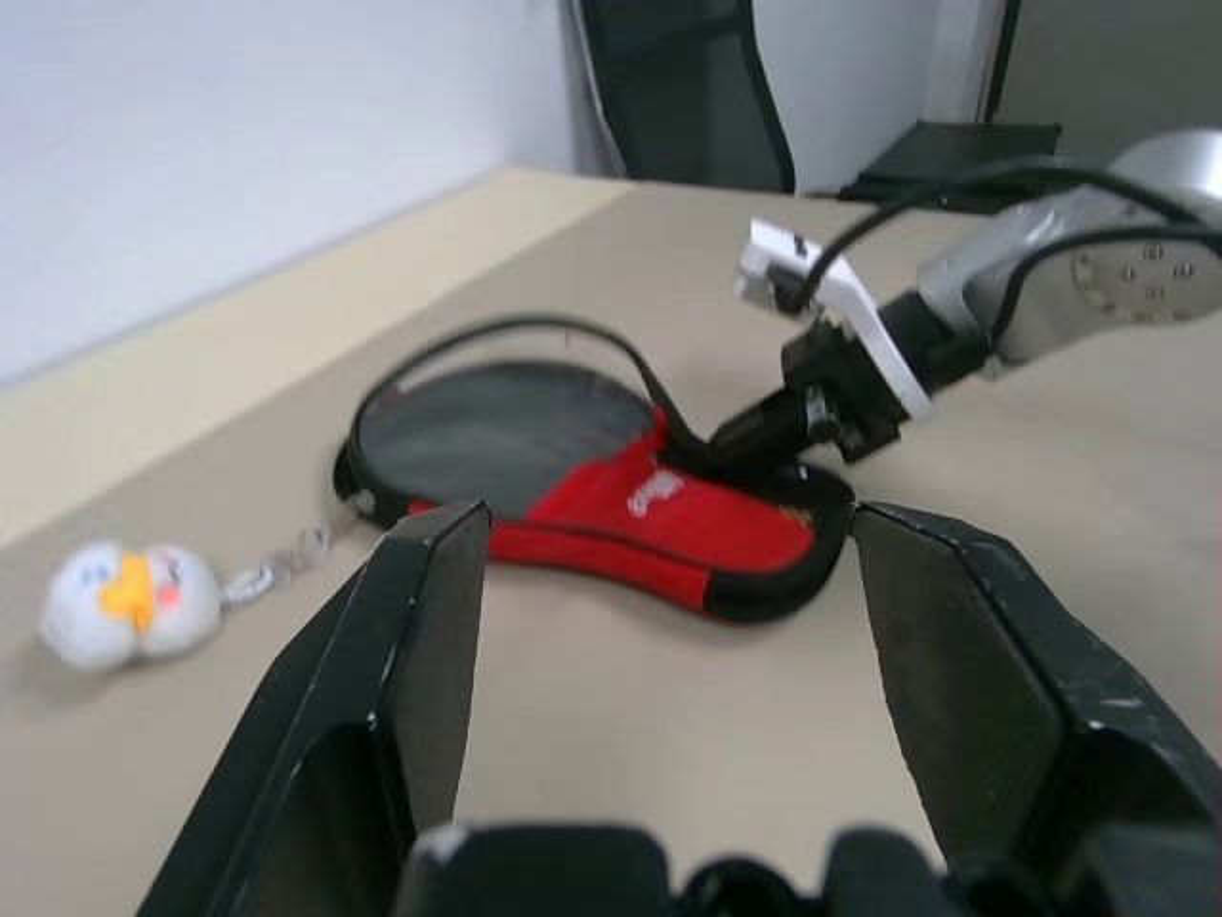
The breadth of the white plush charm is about 40 mm.
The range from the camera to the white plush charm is 290 mm.
